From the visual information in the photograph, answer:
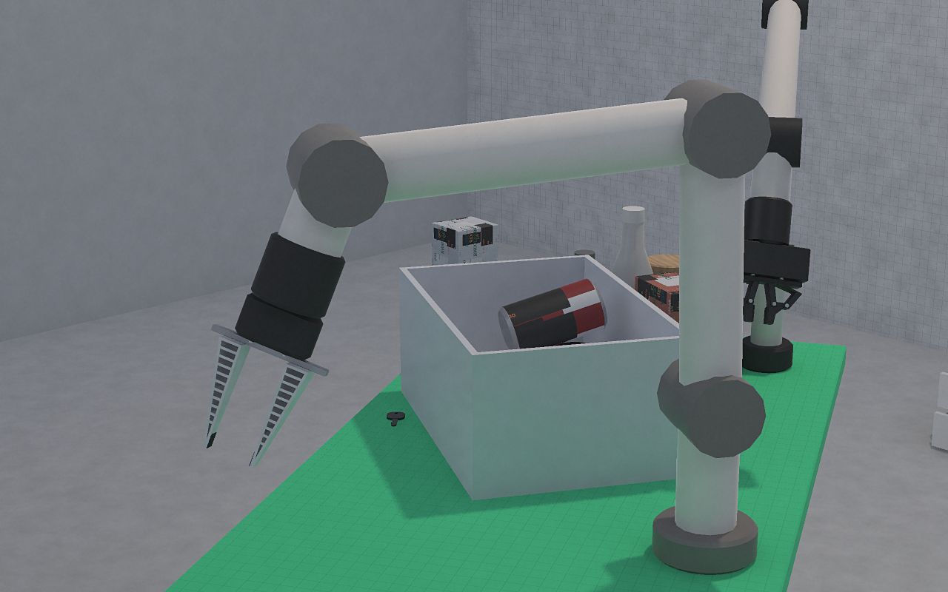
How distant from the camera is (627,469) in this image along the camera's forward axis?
1822 mm

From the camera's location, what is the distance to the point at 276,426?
1.483 metres

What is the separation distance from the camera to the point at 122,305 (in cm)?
476.3

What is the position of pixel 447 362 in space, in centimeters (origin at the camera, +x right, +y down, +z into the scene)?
(-3.0, 7.8, 185.5)

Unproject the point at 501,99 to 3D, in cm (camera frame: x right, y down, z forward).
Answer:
(9.2, -67.0, 546.4)

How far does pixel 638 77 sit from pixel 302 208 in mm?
3665

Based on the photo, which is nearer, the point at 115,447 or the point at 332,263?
the point at 332,263

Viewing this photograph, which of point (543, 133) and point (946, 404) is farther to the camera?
point (946, 404)

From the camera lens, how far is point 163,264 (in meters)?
4.836

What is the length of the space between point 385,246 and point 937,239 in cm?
190.8

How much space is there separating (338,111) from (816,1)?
158.2 cm

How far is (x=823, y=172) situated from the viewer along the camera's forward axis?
457.8cm

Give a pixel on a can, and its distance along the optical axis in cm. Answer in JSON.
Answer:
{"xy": [553, 316], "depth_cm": 194.8}

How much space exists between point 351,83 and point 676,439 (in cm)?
354.2

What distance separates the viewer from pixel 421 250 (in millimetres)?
5494

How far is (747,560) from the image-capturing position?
63.43 inches

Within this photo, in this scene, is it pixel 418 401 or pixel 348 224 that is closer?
pixel 348 224

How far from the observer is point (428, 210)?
556.0cm
